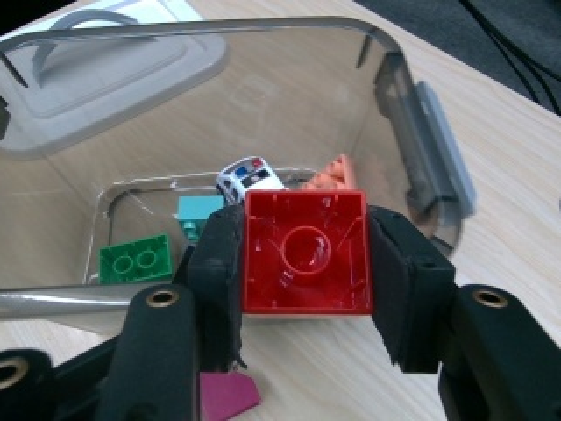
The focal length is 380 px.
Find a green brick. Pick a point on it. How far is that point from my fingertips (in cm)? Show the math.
Where the fingertips would meet: at (300, 239), depth ≈ 11.2 cm
Green brick: at (132, 258), depth ≈ 26.0 cm
Forward = object depth - fingertip depth = 26.0 - 11.2 = 14.8 cm
Right of the fingertips ≈ -10.3 cm
Down from the fingertips ≈ 2.4 cm
Distance = √(forward² + right² + down²) = √(14.8² + (-10.3)² + 2.4²) = 18.2 cm
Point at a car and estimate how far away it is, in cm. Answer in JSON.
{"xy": [251, 174], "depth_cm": 27.1}
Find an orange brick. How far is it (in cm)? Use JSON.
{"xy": [332, 176], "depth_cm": 26.0}
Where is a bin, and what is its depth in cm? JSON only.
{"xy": [4, 192], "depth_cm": 21.6}
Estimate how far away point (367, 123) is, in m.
0.242
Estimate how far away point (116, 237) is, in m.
0.295
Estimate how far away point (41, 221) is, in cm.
25.2
